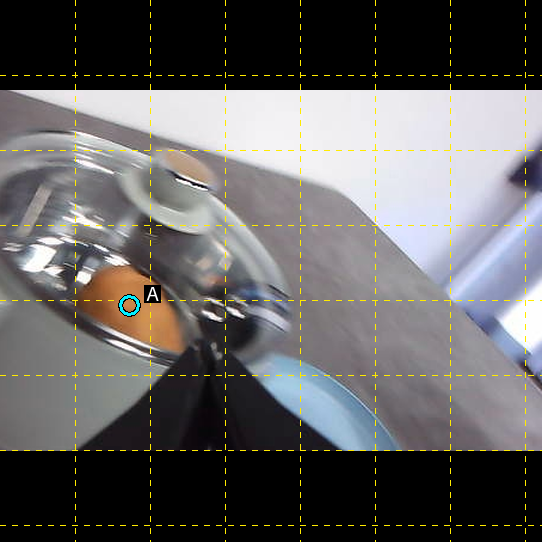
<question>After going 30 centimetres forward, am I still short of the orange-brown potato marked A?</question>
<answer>No</answer>
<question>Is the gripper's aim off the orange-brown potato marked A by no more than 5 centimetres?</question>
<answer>No</answer>
